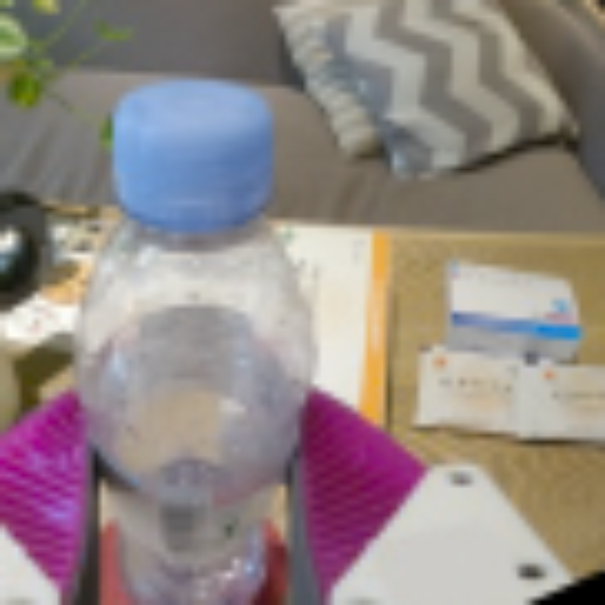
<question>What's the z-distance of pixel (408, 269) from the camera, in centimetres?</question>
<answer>43.7</answer>
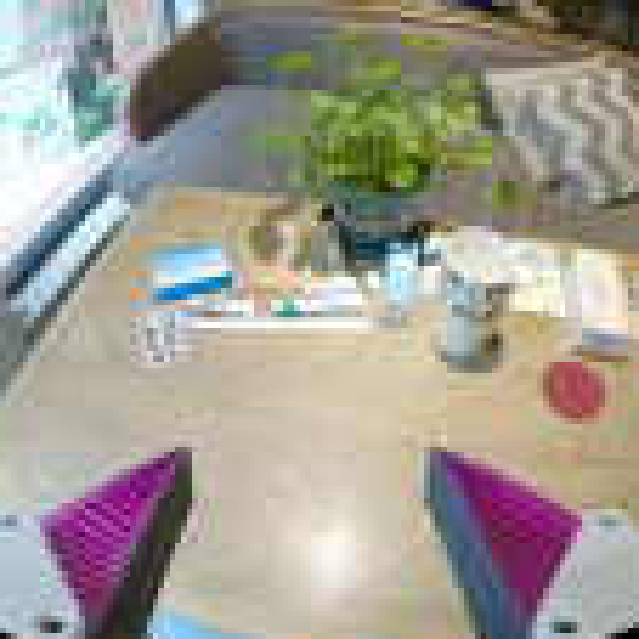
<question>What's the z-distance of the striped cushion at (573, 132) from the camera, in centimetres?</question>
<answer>117.7</answer>
